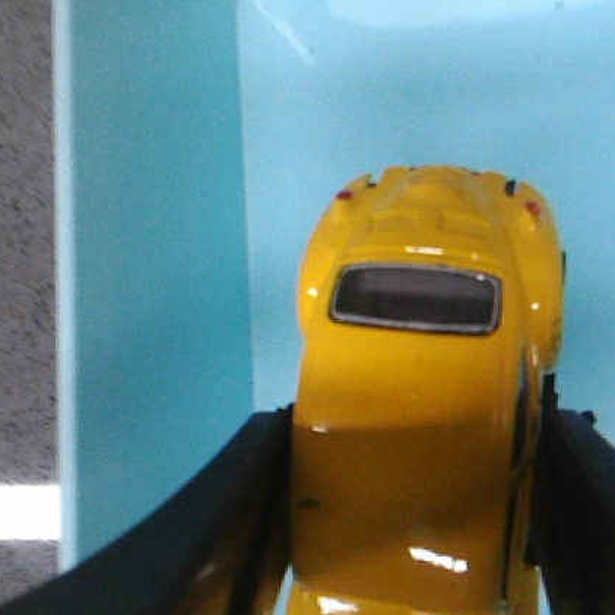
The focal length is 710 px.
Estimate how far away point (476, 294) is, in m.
0.106
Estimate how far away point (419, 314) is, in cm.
10.6
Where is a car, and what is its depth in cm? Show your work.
Location: (433, 282)
Opposite edges: (294, 417), (538, 428)
Apparent span = sqrt((538 - 294)^2 + (428 - 417)^2) = 244 px
Actual span ≈ 3.7 cm
Distance from the camera = focal length * actual span / apparent span = 710 * 3.7 / 244 = 10.8 cm
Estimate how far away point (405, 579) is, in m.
0.102
